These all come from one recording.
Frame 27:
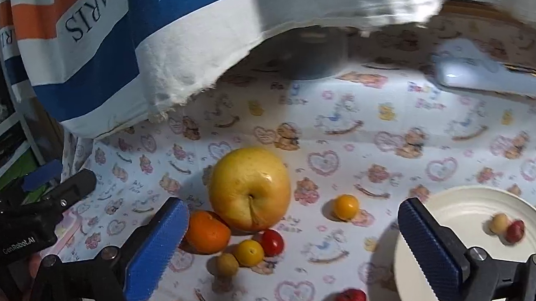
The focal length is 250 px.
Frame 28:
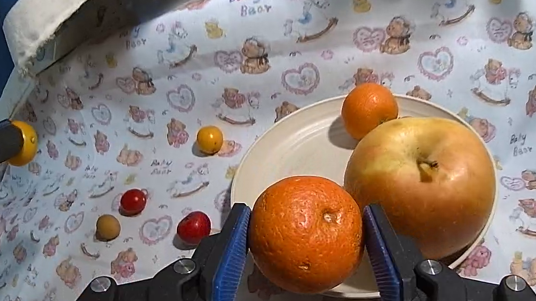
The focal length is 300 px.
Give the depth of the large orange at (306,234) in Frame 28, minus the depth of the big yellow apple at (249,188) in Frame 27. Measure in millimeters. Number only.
-135
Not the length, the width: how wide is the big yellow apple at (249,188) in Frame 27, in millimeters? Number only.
84
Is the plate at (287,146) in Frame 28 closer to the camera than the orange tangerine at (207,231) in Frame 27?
No
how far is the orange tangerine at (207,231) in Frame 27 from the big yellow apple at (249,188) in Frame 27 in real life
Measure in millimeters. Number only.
63
